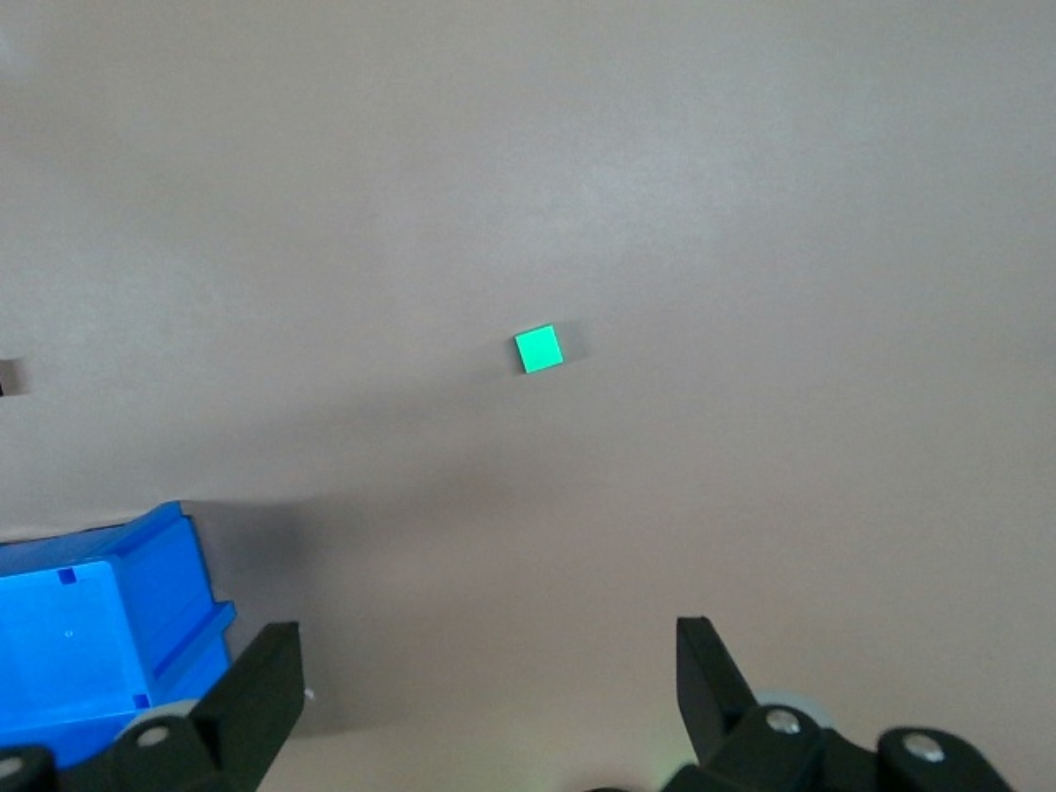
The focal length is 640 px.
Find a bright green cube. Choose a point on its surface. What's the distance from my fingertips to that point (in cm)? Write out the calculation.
Where the fingertips would meet: at (490, 631), depth ~ 16.4 cm
Bright green cube: at (537, 345), depth ~ 57.8 cm
Ahead = object depth - fingertip depth = 57.8 - 16.4 = 41.4 cm
Right of the fingertips ~ 1.5 cm
Down from the fingertips ~ -10.8 cm
Straight-line distance = sqrt(ahead**2 + right**2 + down**2) = sqrt(41.4**2 + 1.5**2 + (-10.8)**2) = 42.8 cm
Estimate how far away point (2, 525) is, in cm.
65.1
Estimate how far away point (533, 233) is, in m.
0.58
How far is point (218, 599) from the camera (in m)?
0.66
